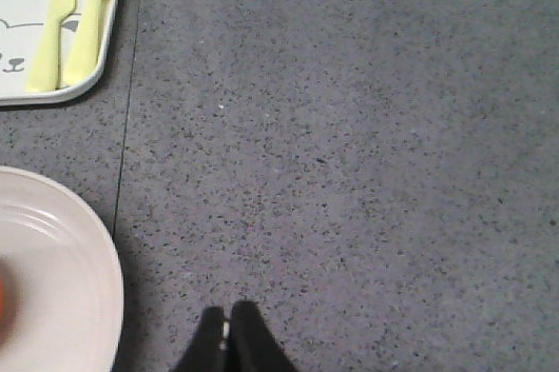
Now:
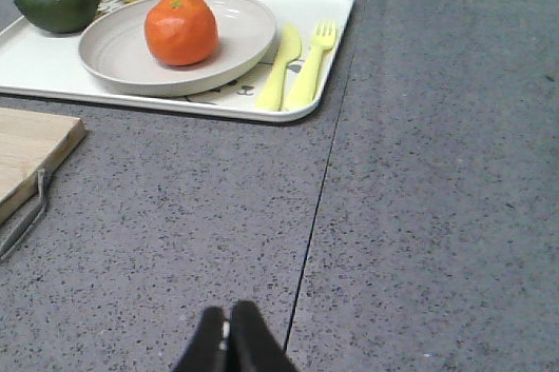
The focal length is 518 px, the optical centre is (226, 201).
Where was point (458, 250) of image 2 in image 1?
[273, 228]
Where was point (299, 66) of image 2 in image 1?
[75, 23]
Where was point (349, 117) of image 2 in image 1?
[143, 81]
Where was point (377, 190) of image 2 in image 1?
[182, 170]
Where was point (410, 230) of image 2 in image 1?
[222, 214]
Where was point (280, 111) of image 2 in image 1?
[58, 88]
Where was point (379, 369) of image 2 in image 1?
out of view
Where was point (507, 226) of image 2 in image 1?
[320, 186]
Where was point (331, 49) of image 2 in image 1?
out of view
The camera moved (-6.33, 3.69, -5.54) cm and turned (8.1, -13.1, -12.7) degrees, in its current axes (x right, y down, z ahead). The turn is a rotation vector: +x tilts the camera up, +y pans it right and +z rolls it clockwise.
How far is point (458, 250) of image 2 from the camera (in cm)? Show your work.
Same point in image 1: (273, 228)
Lens distortion: small
Without the rotation = (273, 228) rotated by (-8.1, 13.1, 12.7) degrees = (382, 329)
Disparity in y = 329 - 250 = 79 px
Pixels from centre = 329 - 201 = 128 px
Depth = (focal length * move down - pixels from centre * move ahead) / disparity = (518 * 3.69 - 128 * (-5.54)) / 79 = (1911.42 - (-709.12)) / 79 = 2620.54 / 79 = 33.2 cm
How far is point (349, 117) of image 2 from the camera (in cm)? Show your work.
Same point in image 1: (143, 81)
Lens distortion: small
Without the rotation = (143, 81) rotated by (-8.1, 13.1, 12.7) degrees = (282, 155)
Disparity in x = 282 - 349 = -67 px
Pixels from centre = 282 - 226 = 56 px
Depth = (focal length * move right - pixels from centre * move ahead) / disparity = (518 * (-6.33) - 56 * (-5.54)) / (-67) = (-3278.94 - (-310.24)) / (-67) = -2968.7 / (-67) = 44.3 cm
